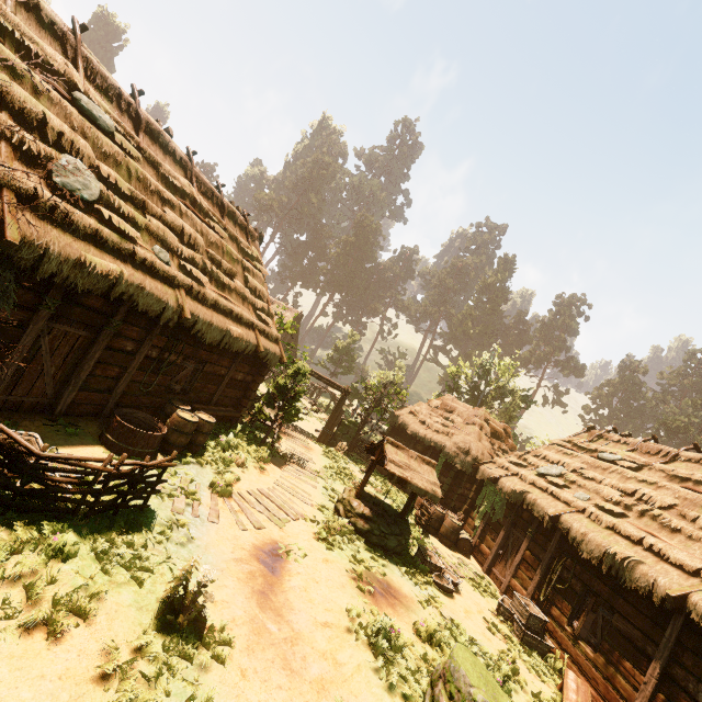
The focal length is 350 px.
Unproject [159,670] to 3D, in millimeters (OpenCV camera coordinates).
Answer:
(-2283, 3815, 4188)

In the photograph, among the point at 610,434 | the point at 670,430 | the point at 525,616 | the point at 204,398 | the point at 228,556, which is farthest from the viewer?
the point at 670,430

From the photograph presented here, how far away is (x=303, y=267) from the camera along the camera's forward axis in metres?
62.6

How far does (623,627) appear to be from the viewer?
8578mm

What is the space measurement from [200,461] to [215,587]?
4.33m

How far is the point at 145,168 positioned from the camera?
31.7 ft

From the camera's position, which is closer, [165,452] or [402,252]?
[165,452]

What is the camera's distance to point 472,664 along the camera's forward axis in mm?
5648

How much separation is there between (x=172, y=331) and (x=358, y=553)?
7.97 m

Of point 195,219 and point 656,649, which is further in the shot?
point 195,219

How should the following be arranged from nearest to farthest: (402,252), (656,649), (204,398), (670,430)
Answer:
(656,649)
(204,398)
(670,430)
(402,252)

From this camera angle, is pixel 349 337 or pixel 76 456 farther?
pixel 349 337

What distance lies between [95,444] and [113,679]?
530cm

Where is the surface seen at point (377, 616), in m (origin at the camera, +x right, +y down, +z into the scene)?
(0.49, 4.86, 6.41)

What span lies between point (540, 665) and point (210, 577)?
30.0 ft

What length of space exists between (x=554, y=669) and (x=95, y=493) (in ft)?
37.9

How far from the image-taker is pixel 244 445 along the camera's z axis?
39.9 feet

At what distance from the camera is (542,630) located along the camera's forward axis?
9906 mm

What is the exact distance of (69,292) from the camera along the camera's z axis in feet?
23.3

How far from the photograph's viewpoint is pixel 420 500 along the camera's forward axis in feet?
56.3

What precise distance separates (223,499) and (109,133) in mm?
9192

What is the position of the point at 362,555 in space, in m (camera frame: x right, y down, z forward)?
(0.31, 5.55, 9.53)

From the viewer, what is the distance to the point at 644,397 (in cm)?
5281
